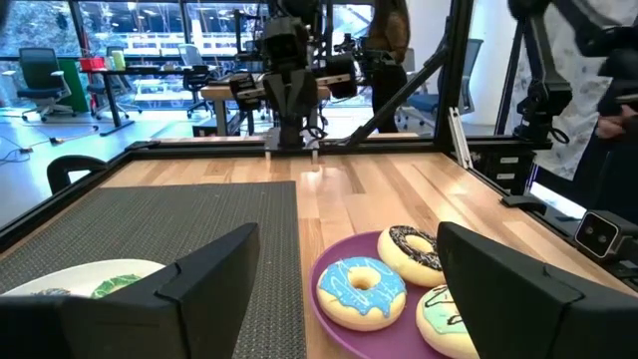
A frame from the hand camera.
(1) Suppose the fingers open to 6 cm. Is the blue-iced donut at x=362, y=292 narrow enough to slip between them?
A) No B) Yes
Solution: A
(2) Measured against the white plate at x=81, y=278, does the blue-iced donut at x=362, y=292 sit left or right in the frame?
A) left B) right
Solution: B
